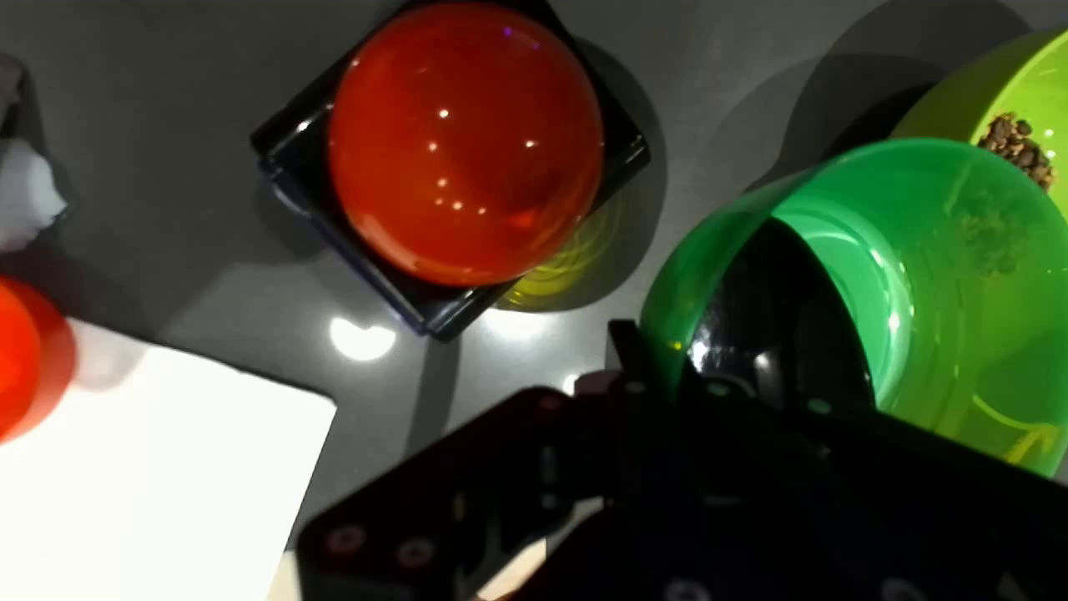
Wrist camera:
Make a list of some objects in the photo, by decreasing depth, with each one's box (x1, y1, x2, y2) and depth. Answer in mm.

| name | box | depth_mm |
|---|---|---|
| lime green bowl | [891, 28, 1068, 215] | 307 |
| white board | [0, 320, 335, 601] | 276 |
| black square tray | [251, 0, 650, 341] | 194 |
| red ball | [329, 3, 603, 286] | 178 |

